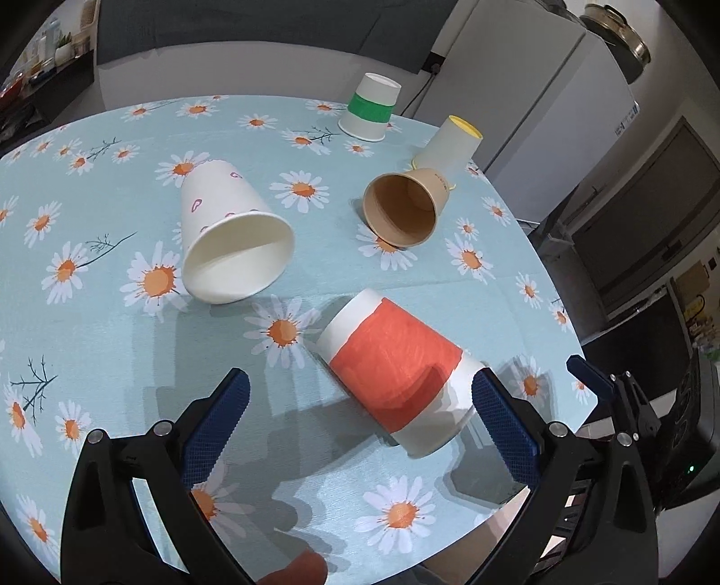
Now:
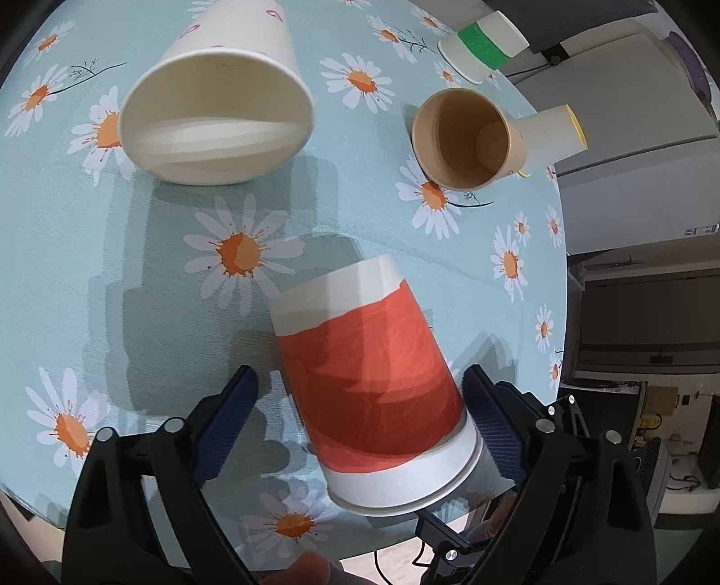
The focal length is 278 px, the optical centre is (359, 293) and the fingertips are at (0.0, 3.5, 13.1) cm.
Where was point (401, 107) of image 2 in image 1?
[337, 195]
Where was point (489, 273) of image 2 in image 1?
[456, 273]
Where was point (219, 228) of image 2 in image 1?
[263, 321]
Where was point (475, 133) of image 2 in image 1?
[405, 191]
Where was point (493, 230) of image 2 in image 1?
[444, 243]
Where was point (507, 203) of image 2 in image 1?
[446, 218]
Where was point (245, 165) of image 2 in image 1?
[262, 277]
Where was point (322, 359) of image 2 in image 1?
[358, 358]
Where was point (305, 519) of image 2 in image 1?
[408, 506]
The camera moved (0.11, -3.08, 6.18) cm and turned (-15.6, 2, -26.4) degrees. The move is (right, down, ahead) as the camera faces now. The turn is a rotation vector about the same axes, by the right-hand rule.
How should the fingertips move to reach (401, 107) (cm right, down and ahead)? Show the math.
In image 1: (337, 195)
Lens distortion: too large to triangulate
Depth ≈ 17.1 cm
Right of the camera ≈ 3.1 cm
Down from the camera ≈ -13.8 cm
From the fingertips = (right, down, depth) − fingertips = (3.1, -13.8, 17.1) − (0.0, 3.5, 13.1) = (3.1, -17.3, 4.0) cm
If I closed now, would that point be between the fingertips? no
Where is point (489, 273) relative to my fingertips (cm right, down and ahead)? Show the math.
In image 1: (456, 273)
Lens distortion: too large to triangulate
Depth ≈ 20.7 cm
Right of the camera ≈ 10.6 cm
Down from the camera ≈ -1.6 cm
From the fingertips = (right, down, depth) − fingertips = (10.6, -1.6, 20.7) − (0.0, 3.5, 13.1) = (10.6, -5.1, 7.6) cm
If I closed now, would that point be between the fingertips? no
